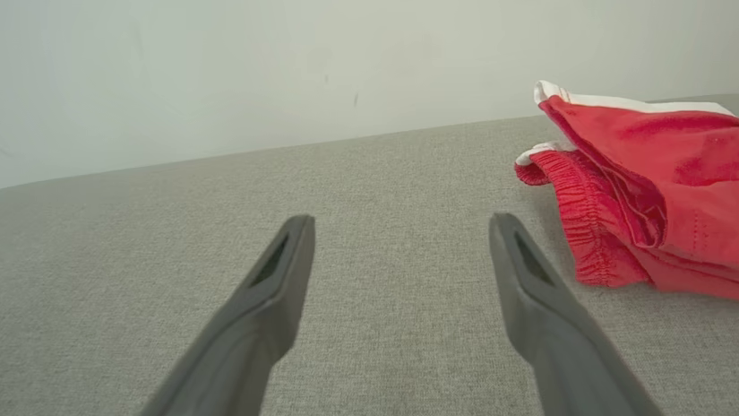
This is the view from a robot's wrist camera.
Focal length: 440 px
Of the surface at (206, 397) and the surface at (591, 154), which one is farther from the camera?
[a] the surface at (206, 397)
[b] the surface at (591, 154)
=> b
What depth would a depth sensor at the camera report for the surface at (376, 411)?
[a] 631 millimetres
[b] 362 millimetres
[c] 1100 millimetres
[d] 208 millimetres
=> d
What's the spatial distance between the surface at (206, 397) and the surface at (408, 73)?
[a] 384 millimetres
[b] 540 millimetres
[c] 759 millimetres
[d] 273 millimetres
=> b
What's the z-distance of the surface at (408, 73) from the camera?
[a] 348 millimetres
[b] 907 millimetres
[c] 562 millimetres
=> c
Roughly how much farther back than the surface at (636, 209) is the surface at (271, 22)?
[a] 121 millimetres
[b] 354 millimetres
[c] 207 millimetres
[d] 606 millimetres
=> b
